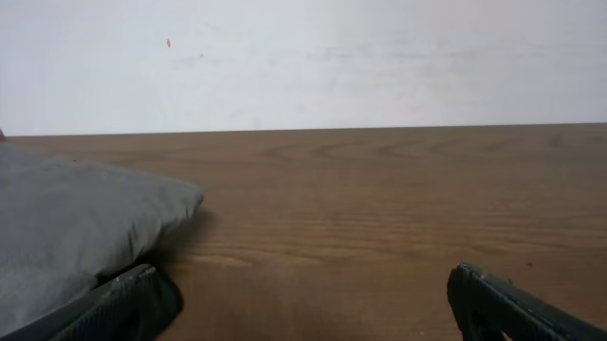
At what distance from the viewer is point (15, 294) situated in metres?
0.152

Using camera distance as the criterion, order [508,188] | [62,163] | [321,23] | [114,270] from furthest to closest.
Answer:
[321,23], [508,188], [62,163], [114,270]

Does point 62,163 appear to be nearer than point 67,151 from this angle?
Yes

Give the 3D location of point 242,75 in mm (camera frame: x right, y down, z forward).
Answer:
(-114, -172, 553)

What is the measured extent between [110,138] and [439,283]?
60.3 centimetres

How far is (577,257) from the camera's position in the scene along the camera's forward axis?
324 mm

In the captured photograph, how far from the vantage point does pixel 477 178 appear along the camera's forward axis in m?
0.460

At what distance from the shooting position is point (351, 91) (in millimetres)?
580

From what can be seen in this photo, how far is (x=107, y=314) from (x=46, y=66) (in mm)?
646

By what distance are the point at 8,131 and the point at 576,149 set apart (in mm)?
1055

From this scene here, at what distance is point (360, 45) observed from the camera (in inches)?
21.21

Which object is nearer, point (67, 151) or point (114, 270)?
point (114, 270)

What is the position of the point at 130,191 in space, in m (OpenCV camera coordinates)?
(-0.151, 0.018, 0.263)

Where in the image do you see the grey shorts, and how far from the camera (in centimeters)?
(65, 227), 19.5 centimeters

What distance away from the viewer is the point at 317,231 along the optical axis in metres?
0.362

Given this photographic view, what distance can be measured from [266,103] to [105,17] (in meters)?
0.293

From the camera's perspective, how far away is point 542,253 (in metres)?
0.330

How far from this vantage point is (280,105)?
0.586 m
